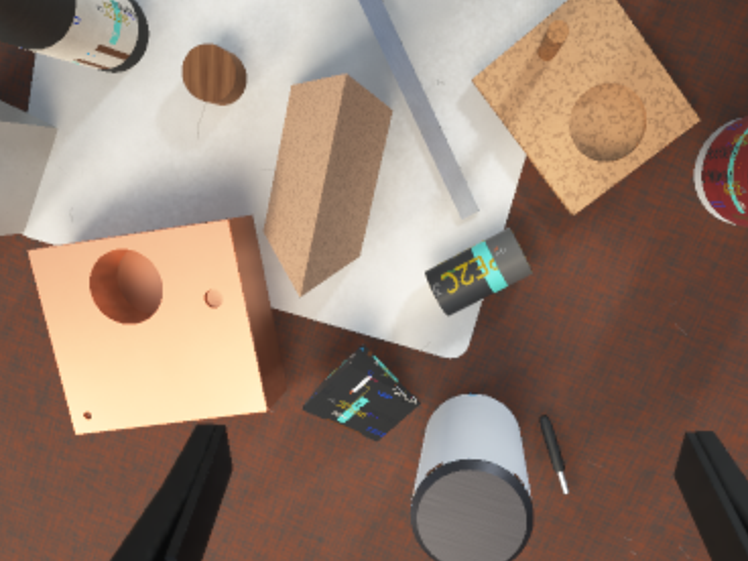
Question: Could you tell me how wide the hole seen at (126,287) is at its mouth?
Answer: 48 mm

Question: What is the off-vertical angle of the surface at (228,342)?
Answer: 90 deg

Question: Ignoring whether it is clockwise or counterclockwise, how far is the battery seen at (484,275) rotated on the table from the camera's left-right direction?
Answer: 29 deg

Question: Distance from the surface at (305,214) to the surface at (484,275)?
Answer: 142 mm

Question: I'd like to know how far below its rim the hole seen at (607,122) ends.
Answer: 9 mm

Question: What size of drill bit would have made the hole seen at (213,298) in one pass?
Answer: 12 mm

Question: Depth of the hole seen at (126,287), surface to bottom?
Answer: 35 mm

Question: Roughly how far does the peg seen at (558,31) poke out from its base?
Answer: 58 mm

